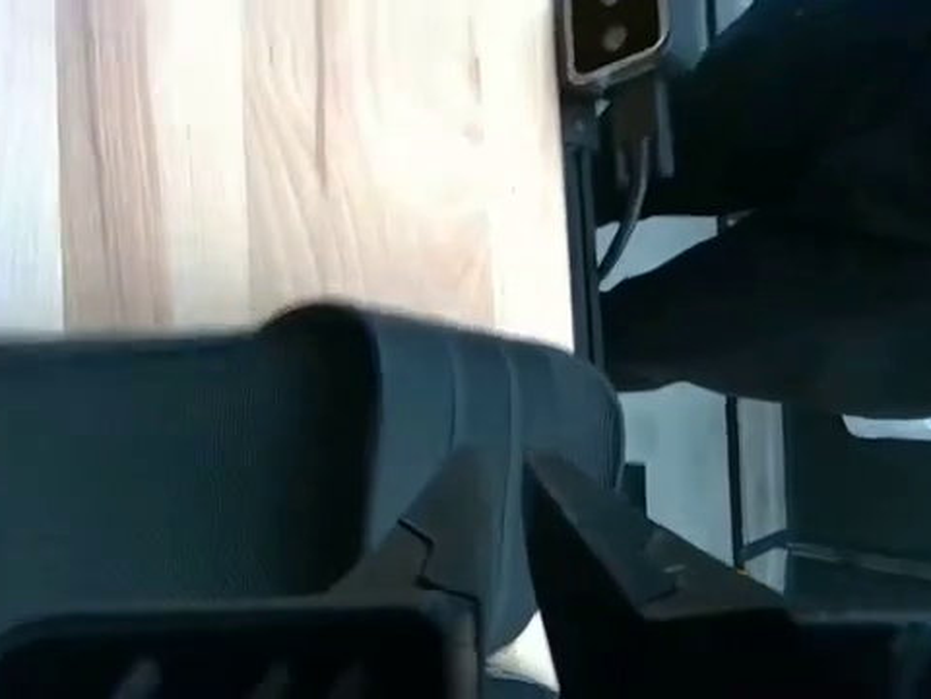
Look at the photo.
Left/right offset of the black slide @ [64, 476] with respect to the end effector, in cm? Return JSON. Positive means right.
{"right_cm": -10}

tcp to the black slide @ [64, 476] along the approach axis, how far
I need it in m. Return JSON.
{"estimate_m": 0.03}

